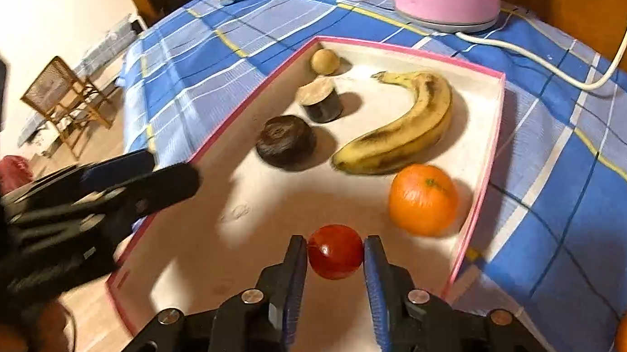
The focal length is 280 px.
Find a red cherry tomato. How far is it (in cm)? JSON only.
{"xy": [334, 246], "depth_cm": 11.9}
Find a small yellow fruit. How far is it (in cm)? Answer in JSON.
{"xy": [324, 62], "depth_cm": 24.8}
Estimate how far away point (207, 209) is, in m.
0.20
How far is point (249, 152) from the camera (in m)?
0.22
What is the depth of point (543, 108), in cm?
18.8
